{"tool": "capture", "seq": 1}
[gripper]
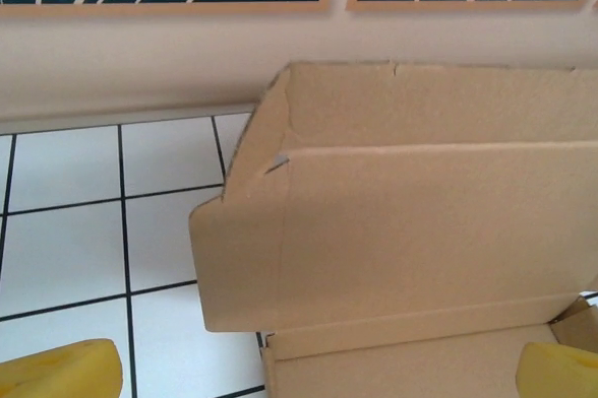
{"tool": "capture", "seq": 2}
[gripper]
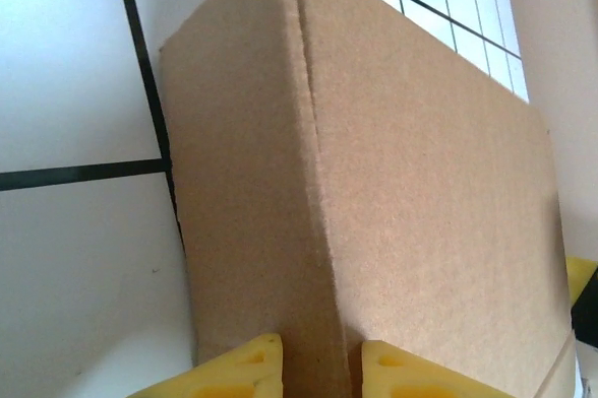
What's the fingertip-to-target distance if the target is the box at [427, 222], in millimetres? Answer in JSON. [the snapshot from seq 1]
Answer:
{"value_mm": 146}
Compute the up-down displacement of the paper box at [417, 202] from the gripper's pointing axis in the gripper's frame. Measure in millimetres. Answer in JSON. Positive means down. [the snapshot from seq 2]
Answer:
{"down_mm": -21}
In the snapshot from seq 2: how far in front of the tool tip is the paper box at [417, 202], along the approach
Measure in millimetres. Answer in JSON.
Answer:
{"value_mm": 42}
